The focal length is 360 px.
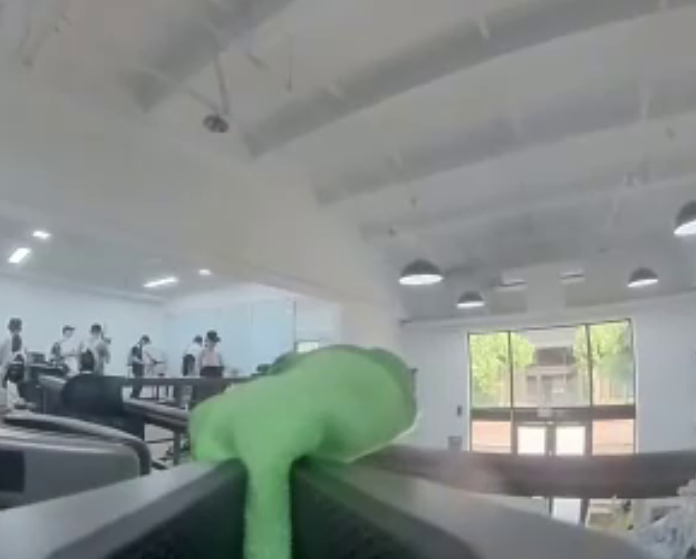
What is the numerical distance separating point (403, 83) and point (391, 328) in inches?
148.90

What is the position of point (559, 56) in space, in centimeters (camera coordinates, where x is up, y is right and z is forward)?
(183.1, 185.3, 269.7)

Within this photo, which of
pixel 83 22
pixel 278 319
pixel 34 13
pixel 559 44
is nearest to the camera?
pixel 34 13

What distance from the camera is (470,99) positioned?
325.6 cm

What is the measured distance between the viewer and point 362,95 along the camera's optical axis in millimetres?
3131

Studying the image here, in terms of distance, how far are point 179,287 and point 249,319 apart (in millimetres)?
1029

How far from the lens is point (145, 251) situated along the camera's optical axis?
2914 mm

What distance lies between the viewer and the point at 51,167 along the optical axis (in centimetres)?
210.1

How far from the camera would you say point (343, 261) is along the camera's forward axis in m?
5.17

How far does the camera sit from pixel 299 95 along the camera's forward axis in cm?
311.5

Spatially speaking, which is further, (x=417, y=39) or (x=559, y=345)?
(x=559, y=345)

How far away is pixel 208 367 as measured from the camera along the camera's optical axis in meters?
3.85

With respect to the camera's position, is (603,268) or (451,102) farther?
(603,268)

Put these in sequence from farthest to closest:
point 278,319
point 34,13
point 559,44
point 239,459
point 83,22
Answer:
point 278,319
point 559,44
point 83,22
point 34,13
point 239,459

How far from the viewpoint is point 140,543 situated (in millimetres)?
53

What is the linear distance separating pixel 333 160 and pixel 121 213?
241.0cm

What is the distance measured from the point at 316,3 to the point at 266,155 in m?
1.82

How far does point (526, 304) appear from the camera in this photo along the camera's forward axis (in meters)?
5.49

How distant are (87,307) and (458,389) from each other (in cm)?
534.4

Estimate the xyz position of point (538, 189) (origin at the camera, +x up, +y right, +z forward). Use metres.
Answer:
(1.100, 2.387, 4.391)

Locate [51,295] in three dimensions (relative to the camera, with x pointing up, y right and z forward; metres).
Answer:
(-0.169, -3.130, 3.069)

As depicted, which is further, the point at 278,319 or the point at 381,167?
the point at 278,319

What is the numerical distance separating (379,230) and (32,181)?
14.010ft
